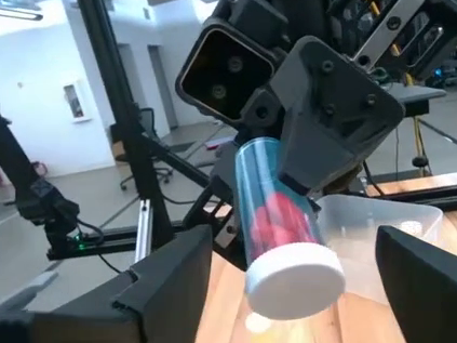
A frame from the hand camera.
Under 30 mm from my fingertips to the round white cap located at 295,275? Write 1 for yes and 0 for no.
1
